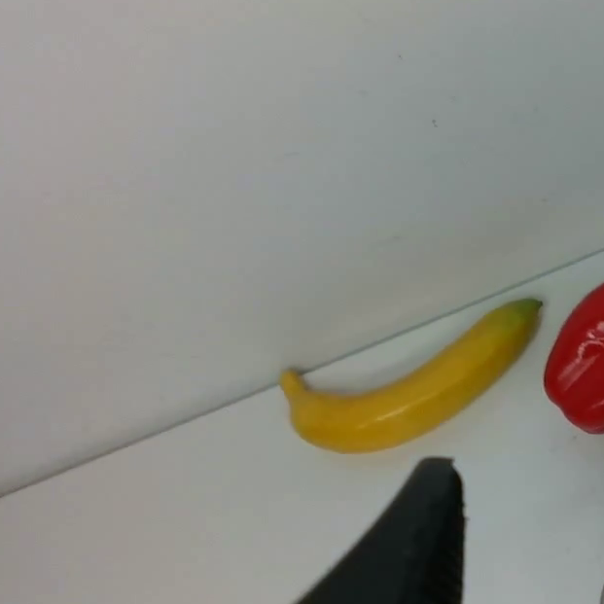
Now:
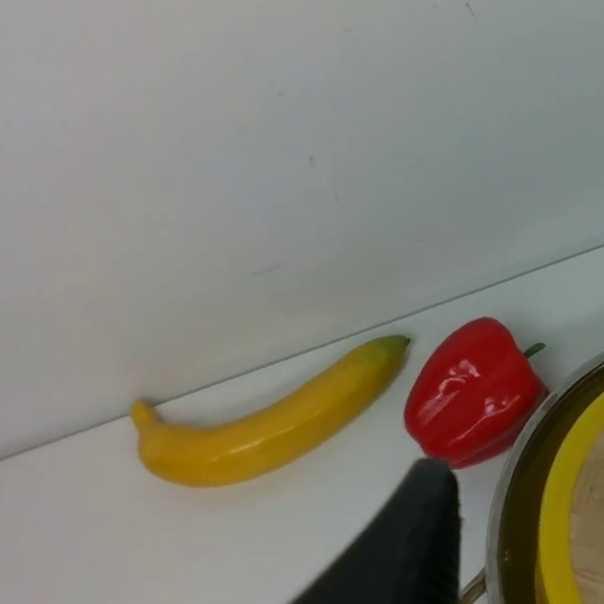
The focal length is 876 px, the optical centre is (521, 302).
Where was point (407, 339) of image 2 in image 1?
[539, 302]
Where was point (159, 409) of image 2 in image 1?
[307, 378]
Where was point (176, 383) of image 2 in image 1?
[319, 352]
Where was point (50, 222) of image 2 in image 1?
[196, 202]
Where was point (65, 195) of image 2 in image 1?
[209, 174]
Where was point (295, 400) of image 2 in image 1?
[435, 367]
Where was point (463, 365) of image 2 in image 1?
[601, 327]
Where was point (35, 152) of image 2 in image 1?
[180, 133]
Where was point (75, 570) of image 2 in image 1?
[237, 536]
